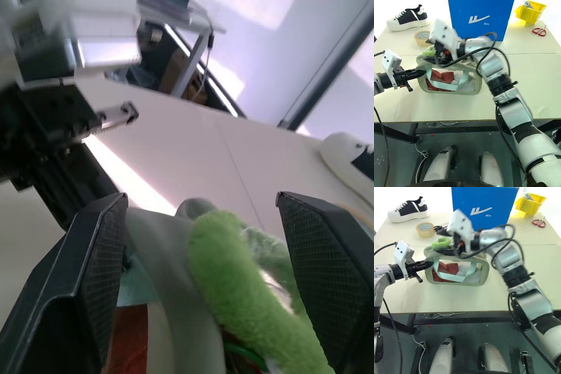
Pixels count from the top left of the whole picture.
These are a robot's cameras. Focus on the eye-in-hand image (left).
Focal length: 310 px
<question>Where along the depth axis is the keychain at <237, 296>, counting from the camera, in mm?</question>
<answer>113 mm or so.</answer>
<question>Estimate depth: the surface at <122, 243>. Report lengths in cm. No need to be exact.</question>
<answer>Close to 10 cm.</answer>
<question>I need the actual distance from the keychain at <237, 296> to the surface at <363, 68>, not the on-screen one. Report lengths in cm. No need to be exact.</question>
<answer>roughly 113 cm</answer>
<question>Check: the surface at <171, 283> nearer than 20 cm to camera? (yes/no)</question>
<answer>Yes.</answer>
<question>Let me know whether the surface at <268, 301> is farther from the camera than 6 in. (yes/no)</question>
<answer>No.</answer>
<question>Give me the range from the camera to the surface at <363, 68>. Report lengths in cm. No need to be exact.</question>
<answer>Maybe 101 cm.</answer>
